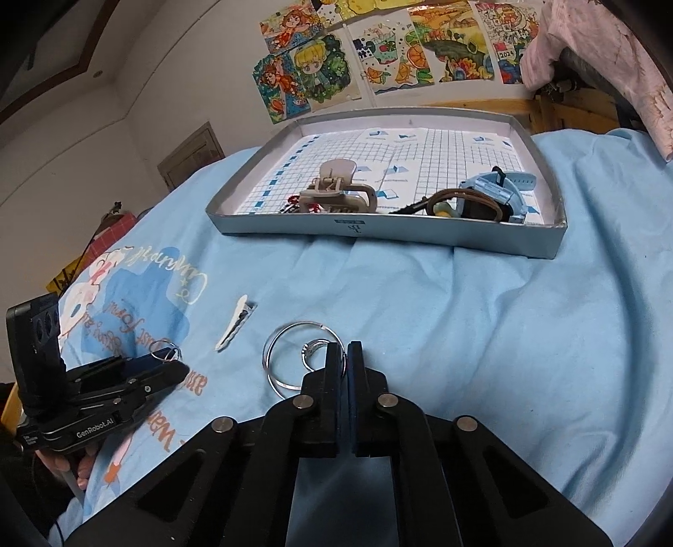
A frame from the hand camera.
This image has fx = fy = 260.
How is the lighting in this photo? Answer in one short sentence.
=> The lighting is soft and a little dim, with darker areas toward the left.
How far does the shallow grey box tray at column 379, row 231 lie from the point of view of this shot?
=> 18.6cm
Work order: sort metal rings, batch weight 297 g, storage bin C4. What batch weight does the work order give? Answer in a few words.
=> 297 g
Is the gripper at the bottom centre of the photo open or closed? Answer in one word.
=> Closed
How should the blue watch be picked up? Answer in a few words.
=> Gently, by its strap
